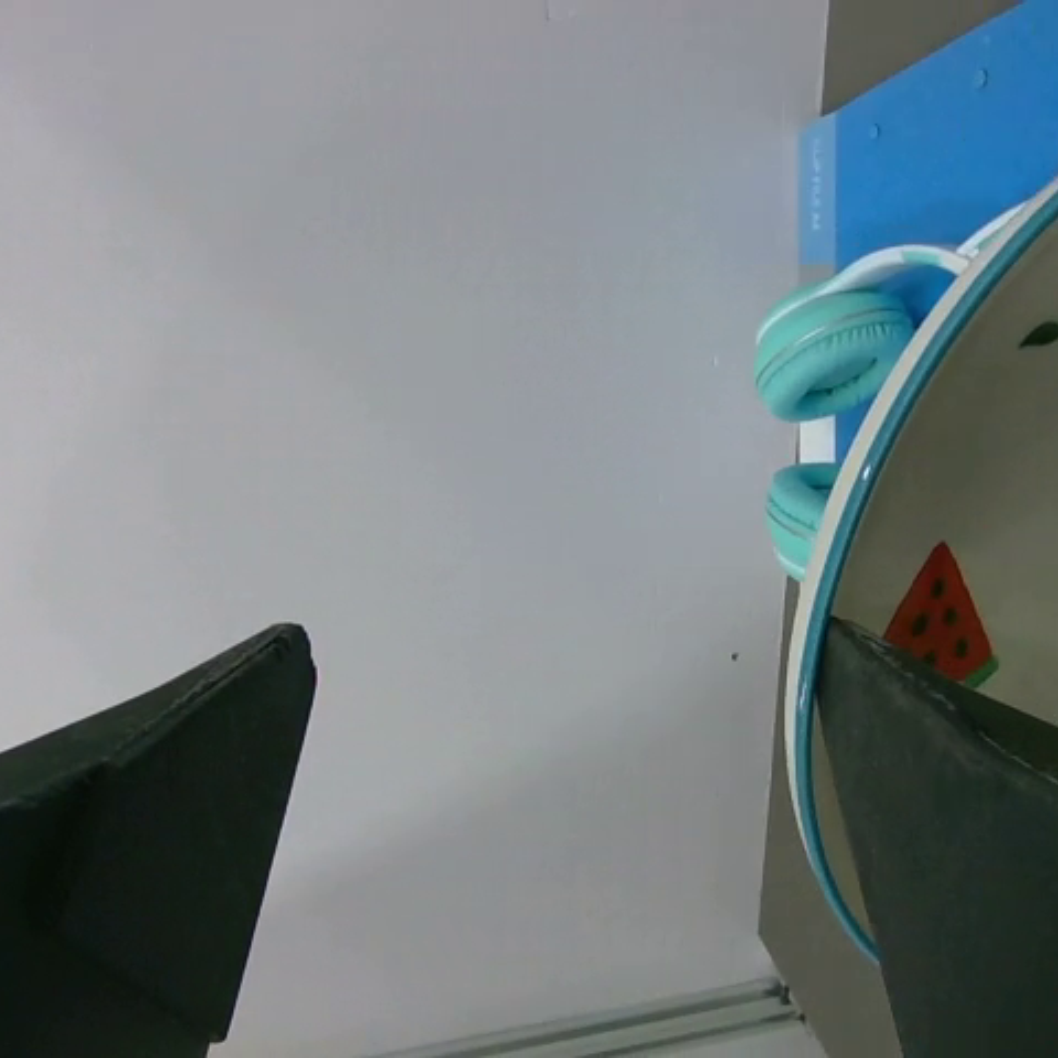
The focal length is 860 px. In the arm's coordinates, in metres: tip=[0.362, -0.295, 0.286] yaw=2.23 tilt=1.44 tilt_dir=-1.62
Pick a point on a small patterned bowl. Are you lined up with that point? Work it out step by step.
Small patterned bowl: pixel (1034, 527)
Going straight down, the gripper lands at: (906, 621)
Gap right in the image ≈ -0.005 m, after correcting for the viewing angle (in raw pixels, the point is right of the landing spot)
Gap up in the image ≈ 0.016 m
Image right, in the arm's axes = (cos(yaw), sin(yaw)) = (cos(2.23), sin(2.23)) = (-0.612, 0.790)
Image up, in the arm's axes = (-sin(yaw), cos(yaw)) = (-0.790, -0.612)
Move = gap right * image right + gap up * image up = -0.005 * (-0.612, 0.790) + 0.016 * (-0.790, -0.612) = (-0.010, -0.014) m
Goal = tip + move = (0.362, -0.295) + (-0.010, -0.014) = (0.352, -0.309) m
Length of the move = sqrt((-0.010)^2 + (-0.014)^2) = 0.017 m
Lined up (within 0.02 m)? 0.017 < 0.02, so yes
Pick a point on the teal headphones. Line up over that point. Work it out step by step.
Teal headphones: pixel (834, 336)
Going straight down, the gripper lands at: (906, 621)
Gap right in the image ≈ -0.273 m
Gap up in the image ≈ 0.066 m
Image right, in the arm's axes = (cos(yaw), sin(yaw)) = (cos(2.23), sin(2.23)) = (-0.612, 0.790)
Image up, in the arm's axes = (-sin(yaw), cos(yaw)) = (-0.790, -0.612)
Move = gap right * image right + gap up * image up = -0.273 * (-0.612, 0.790) + 0.066 * (-0.790, -0.612) = (0.115, -0.256) m
Goal = tip + move = (0.362, -0.295) + (0.115, -0.256) = (0.477, -0.551) m
Length of the move = sqrt(0.115^2 + (-0.256)^2) = 0.281 m
Already lined up (within 0.02 m)? 0.281 >= 0.02, so no
